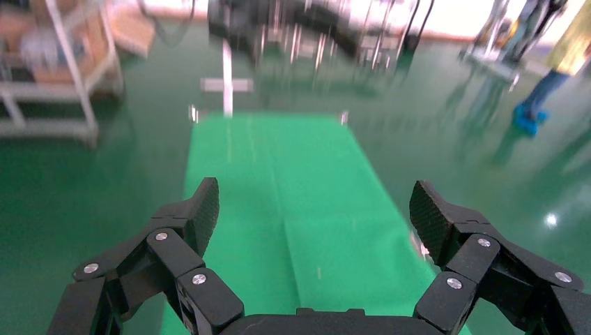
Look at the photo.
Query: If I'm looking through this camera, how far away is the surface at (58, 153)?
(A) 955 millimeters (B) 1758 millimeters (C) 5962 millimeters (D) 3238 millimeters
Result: (B)
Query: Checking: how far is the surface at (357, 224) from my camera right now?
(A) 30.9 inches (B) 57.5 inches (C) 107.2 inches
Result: (A)
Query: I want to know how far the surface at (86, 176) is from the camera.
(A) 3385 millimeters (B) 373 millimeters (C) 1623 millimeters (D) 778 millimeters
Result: (C)
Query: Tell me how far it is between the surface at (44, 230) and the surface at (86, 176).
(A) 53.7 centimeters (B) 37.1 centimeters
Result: (B)
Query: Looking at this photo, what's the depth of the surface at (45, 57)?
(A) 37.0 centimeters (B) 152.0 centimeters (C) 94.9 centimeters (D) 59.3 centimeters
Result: (B)
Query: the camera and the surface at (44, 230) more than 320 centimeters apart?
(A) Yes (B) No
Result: (B)
